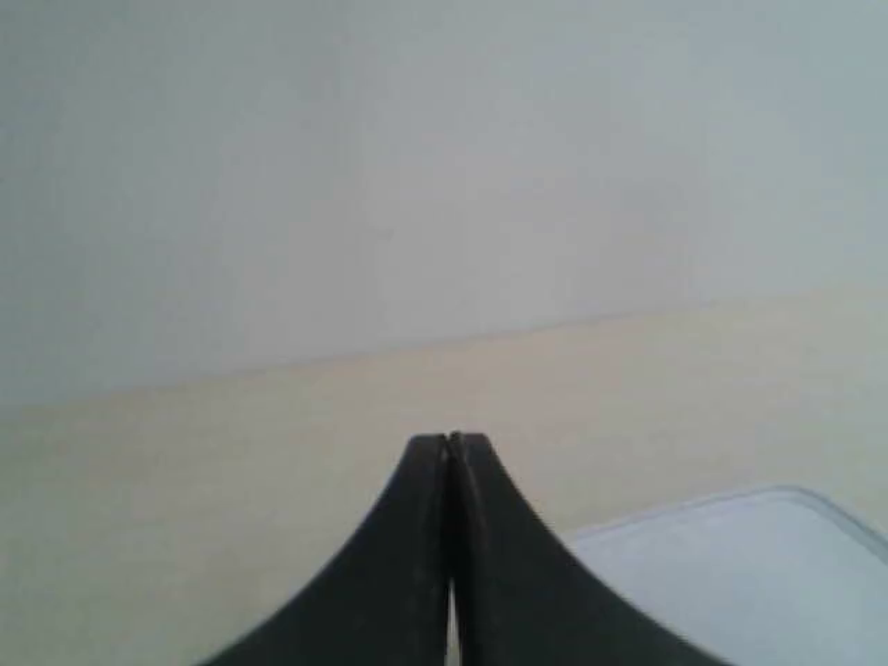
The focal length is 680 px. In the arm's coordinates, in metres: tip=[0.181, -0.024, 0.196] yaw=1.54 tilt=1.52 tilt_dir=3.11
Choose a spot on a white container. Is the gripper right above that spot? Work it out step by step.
White container: at (736, 554)
Spot straight below the gripper: below the picture
Offset right in the picture ≈ 0.177 m
Offset up in the picture ≈ 0.228 m
Picture right, in the arm's axes = (cos(yaw), sin(yaw)) = (cos(1.54), sin(1.54)) = (0.031, 1.000)
Picture up, in the arm's axes = (-sin(yaw), cos(yaw)) = (-1.000, 0.031)
Move = offset right × picture right + offset up × picture up = 0.177 × (0.031, 1.000) + 0.228 × (-1.000, 0.031) = (-0.223, 0.184) m
Target = tip + move = (0.181, -0.024) + (-0.223, 0.184) = (-0.042, 0.160) m
Distance to move = √((-0.223)² + 0.184²) = 0.289 m
Lined up (within 0.02 m)? 0.289 ≥ 0.02, so no
